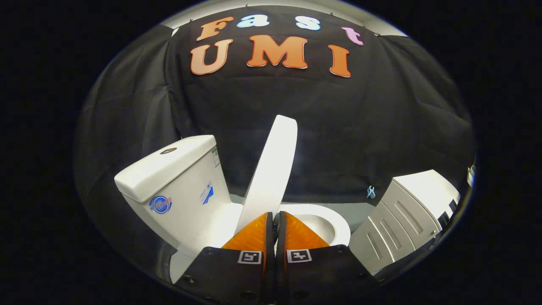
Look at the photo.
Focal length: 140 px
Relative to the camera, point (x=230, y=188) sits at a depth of 1.334m.
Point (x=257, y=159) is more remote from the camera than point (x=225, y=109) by 0.210m.
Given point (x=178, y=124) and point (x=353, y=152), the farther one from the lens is point (x=353, y=152).
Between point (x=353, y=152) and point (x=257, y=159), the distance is 0.847m.
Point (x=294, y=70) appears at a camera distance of 0.775m.
